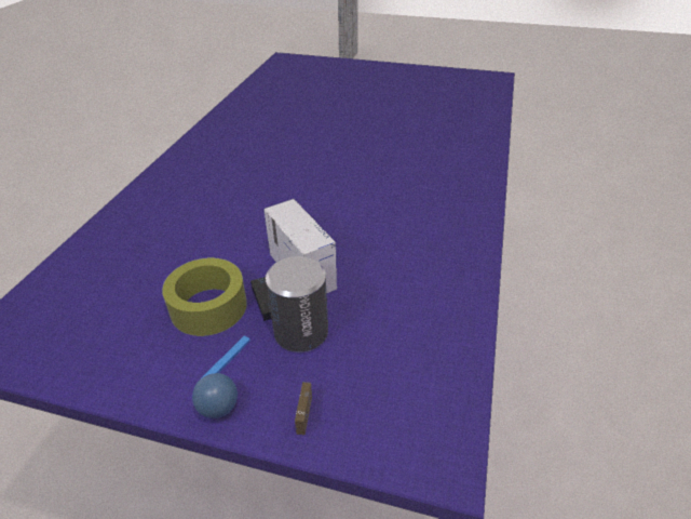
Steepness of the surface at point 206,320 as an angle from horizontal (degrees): 90°
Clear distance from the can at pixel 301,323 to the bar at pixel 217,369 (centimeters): 3 centimetres
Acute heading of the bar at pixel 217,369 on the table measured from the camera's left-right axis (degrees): 58°
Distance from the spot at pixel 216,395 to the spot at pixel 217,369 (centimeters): 8 centimetres
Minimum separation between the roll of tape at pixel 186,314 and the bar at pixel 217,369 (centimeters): 3 centimetres
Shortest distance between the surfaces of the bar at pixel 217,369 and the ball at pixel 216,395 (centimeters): 2 centimetres
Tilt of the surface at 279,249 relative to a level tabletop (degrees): 90°
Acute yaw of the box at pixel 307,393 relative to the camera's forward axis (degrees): 7°
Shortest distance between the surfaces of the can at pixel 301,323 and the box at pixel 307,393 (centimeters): 6 centimetres
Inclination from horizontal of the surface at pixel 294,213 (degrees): 0°
